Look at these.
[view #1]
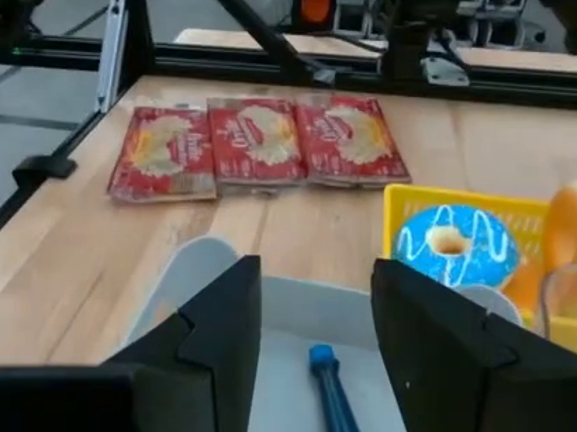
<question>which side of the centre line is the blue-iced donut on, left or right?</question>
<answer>Right.</answer>
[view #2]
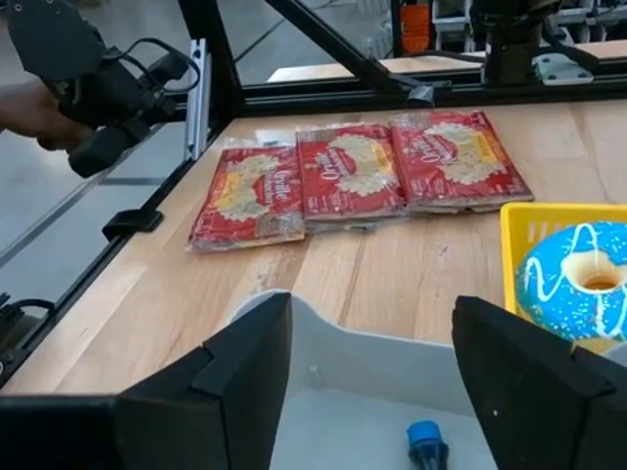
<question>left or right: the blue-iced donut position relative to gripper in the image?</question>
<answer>Right.</answer>
